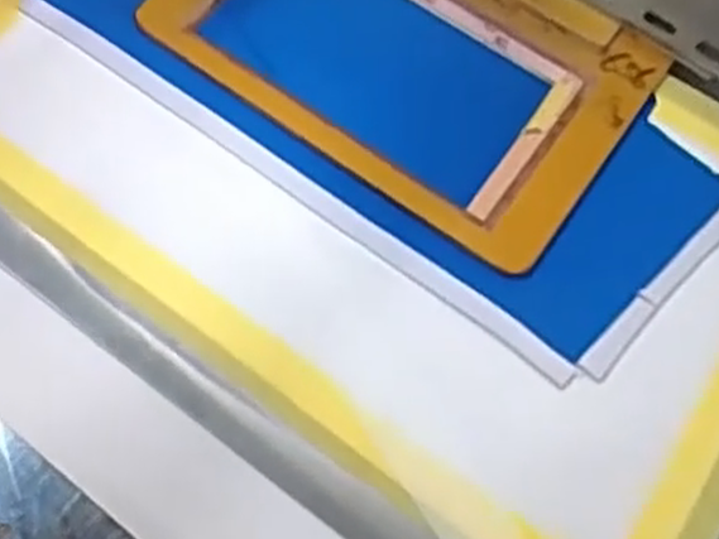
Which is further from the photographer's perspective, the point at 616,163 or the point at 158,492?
the point at 616,163

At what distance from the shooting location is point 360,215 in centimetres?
37.8

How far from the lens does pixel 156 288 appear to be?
0.355 m

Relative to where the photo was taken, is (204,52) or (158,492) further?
(204,52)

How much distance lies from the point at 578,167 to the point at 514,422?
0.355ft

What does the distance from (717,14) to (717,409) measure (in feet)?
0.645

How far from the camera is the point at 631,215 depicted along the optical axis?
0.401 m

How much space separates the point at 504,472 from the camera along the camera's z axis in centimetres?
36.9

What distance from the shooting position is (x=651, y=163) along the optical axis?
41.8 centimetres

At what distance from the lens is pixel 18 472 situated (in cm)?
31.9

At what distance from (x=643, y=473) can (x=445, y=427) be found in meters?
0.069

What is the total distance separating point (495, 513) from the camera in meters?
0.344

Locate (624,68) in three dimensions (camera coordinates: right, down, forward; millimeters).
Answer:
(112, -89, 433)

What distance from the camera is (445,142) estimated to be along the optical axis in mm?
392

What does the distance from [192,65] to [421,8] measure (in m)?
0.109

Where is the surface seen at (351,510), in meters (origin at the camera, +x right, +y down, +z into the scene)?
(-0.005, 0.083, 0.338)

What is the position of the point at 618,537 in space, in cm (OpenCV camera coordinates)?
(8.5, 9.1, 35.4)

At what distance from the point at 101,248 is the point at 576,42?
22.8cm

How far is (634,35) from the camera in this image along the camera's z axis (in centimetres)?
43.4

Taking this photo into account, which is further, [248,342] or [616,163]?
[616,163]

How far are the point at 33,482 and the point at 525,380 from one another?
184 millimetres
